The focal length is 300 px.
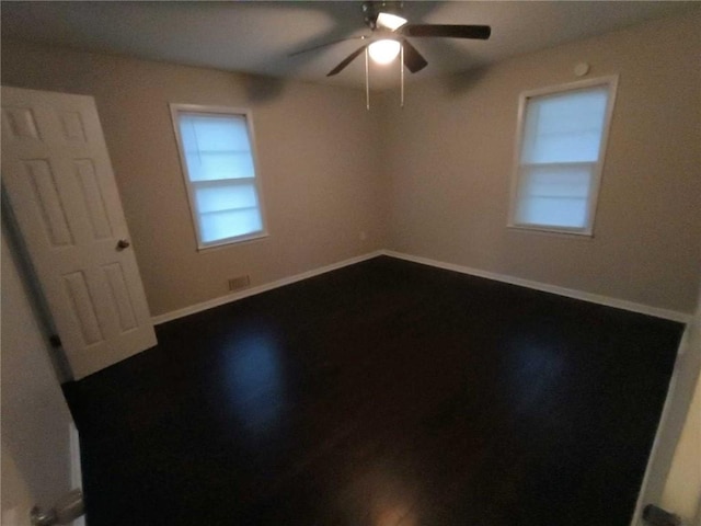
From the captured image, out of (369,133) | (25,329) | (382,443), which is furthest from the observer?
(369,133)

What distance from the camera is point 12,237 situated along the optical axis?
6.81ft

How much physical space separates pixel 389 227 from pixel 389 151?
1180mm

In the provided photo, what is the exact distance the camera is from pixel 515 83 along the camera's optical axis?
126 inches

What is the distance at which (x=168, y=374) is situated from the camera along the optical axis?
2361 mm

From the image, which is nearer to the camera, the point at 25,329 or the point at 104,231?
the point at 25,329

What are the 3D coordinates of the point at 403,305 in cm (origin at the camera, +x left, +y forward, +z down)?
(-58, 328, 46)

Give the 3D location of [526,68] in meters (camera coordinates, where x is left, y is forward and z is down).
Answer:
(-1.80, 3.10, -1.99)

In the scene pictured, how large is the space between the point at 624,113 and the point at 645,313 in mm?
1824

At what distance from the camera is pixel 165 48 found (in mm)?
2541

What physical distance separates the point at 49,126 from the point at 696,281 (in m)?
5.05

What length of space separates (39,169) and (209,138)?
152cm

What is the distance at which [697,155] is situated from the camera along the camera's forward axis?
240 cm

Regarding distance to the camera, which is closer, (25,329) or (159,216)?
(25,329)

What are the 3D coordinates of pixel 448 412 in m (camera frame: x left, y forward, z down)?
(-0.60, 1.85, 0.91)

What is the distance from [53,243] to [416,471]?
110 inches

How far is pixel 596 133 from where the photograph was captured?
285 centimetres

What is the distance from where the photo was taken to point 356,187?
4.63 meters

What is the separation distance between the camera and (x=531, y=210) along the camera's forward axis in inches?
135

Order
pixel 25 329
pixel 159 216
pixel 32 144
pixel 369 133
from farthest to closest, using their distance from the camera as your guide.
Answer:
pixel 369 133 > pixel 159 216 > pixel 32 144 > pixel 25 329

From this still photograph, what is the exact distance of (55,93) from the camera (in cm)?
205

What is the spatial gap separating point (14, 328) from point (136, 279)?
6.53 ft
